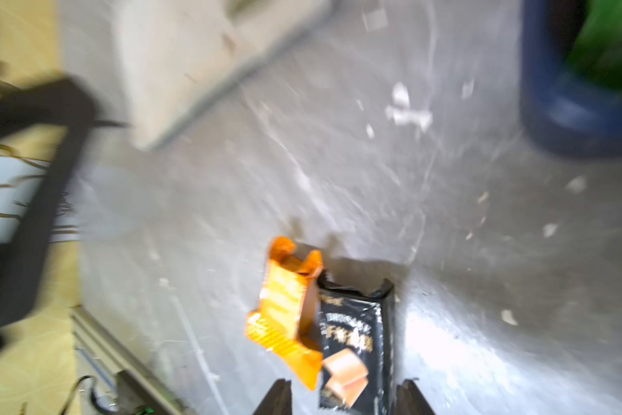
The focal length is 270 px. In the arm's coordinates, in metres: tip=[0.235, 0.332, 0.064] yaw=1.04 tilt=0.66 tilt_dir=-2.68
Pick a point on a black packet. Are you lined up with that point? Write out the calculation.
Black packet: pixel (355, 330)
Going straight down, the gripper lands at: (392, 334)
Error right in the picture ≈ -0.019 m
Error up in the picture ≈ -0.002 m
Picture right, in the arm's axes = (cos(yaw), sin(yaw)) = (cos(1.04), sin(1.04)) = (0.506, 0.862)
Picture up, in the arm's axes = (-sin(yaw), cos(yaw)) = (-0.862, 0.506)
Move = error right × picture right + error up × picture up = -0.019 × (0.506, 0.862) + (-0.002) × (-0.862, 0.506) = (-0.008, -0.017) m
New position = tip + move = (0.235, 0.332) + (-0.008, -0.017) = (0.227, 0.315) m
Distance to move = √((-0.008)² + (-0.017)²) = 0.019 m
Lined up (within 0.02 m)? 0.019 < 0.02, so yes
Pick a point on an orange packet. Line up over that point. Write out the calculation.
Orange packet: pixel (283, 314)
Going straight down, the gripper lands at: (392, 334)
Error right in the picture ≈ -0.067 m
Error up in the picture ≈ -0.002 m
Picture right, in the arm's axes = (cos(yaw), sin(yaw)) = (cos(1.04), sin(1.04)) = (0.506, 0.862)
Picture up, in the arm's axes = (-sin(yaw), cos(yaw)) = (-0.862, 0.506)
Move = error right × picture right + error up × picture up = -0.067 × (0.506, 0.862) + (-0.002) × (-0.862, 0.506) = (-0.032, -0.059) m
New position = tip + move = (0.235, 0.332) + (-0.032, -0.059) = (0.203, 0.273) m
Distance to move = √((-0.032)² + (-0.059)²) = 0.067 m
Lined up before the move (within 0.02 m)? 0.067 ≥ 0.02, so no
